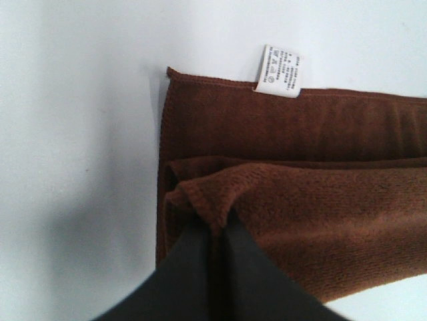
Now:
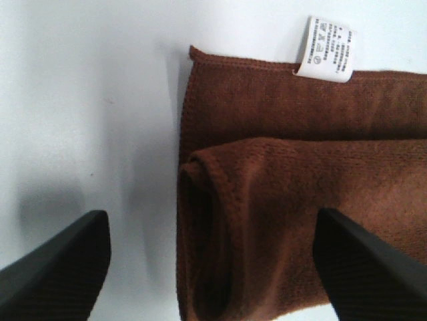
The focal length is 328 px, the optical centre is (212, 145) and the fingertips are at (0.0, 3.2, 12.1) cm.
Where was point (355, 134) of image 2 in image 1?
[307, 140]
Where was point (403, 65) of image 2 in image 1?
[345, 83]
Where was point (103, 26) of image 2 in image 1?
[98, 50]
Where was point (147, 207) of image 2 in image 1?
[130, 198]
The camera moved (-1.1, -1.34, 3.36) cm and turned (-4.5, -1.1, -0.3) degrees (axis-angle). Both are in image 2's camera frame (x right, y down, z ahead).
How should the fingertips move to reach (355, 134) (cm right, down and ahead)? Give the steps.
Same point in image 1: (307, 140)
Lens distortion: small
Corrected for the turn = (307, 140) rotated by (4.5, 1.1, 0.3) degrees = (314, 115)
Disparity in x = 314 - 355 = -41 px
Pixels from centre = 314 - 212 = 102 px
Depth = (focal length * move right - pixels from centre * move ahead) / disparity = (328 * (-1.1) - 102 * 3.36) / (-41) = (-360.8 - 342.72) / (-41) = -703.52 / (-41) = 17.2 cm
Right of the camera = (x - centre x) * depth / focal length = (355 - 212) * 17.2 / 328 = 7.5 cm
Down from the camera = (y - centre y) * depth / focal length = (134 - 145) * 17.2 / 328 = -0.6 cm
Offset = (right, down, depth) - fingertips = (7.5, -0.6, 17.2) - (0.0, 3.2, 12.1) = (7.5, -3.8, 5.1) cm
Between the fingers? no
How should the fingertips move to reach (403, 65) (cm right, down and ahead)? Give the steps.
Same point in image 1: (345, 83)
Lens distortion: small
Corrected for the turn = (345, 83) rotated by (4.5, 1.1, 0.3) degrees = (355, 56)
Disparity in x = 355 - 403 = -48 px
Pixels from centre = 355 - 212 = 143 px
Depth = (focal length * move right - pixels from centre * move ahead) / disparity = (328 * (-1.1) - 143 * 3.36) / (-48) = (-360.8 - 480.48) / (-48) = -841.28 / (-48) = 17.5 cm
Right of the camera = (x - centre x) * depth / focal length = (403 - 212) * 17.5 / 328 = 10.2 cm
Down from the camera = (y - centre y) * depth / focal length = (65 - 145) * 17.5 / 328 = -4.3 cm
Offset = (right, down, depth) - fingertips = (10.2, -4.3, 17.5) - (0.0, 3.2, 12.1) = (10.2, -7.5, 5.4) cm
Between the fingers? no
